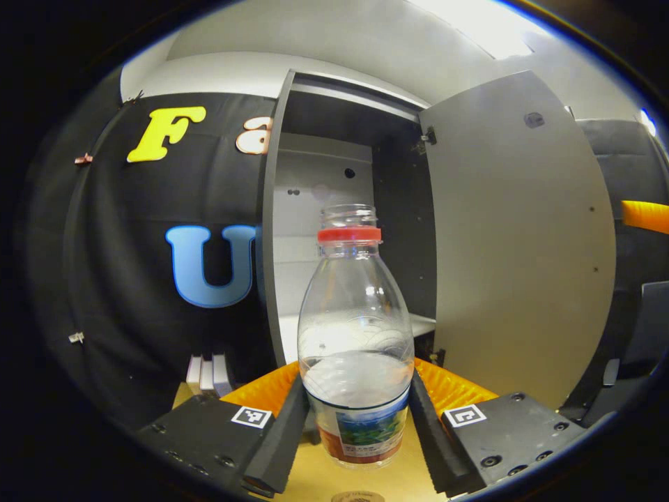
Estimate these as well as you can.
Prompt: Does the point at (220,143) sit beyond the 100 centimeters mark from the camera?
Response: no

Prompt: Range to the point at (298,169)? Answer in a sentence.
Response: The point at (298,169) is at a depth of 62.0 centimeters.

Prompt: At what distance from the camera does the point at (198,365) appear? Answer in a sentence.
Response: The camera sees the point at (198,365) at a depth of 39.2 centimeters.

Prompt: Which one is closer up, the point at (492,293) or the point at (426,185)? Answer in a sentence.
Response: Between the point at (492,293) and the point at (426,185), the lens is nearest to the point at (492,293).

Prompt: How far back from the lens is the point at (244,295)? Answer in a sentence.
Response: The camera depth at the point at (244,295) is 69.5 centimeters.

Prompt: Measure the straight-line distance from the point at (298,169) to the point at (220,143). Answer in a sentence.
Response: The Euclidean distance from the point at (298,169) to the point at (220,143) measures 40.7 centimeters.

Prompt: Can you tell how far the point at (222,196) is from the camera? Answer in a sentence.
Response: By my estimate, the point at (222,196) is 69.2 centimeters from the camera.

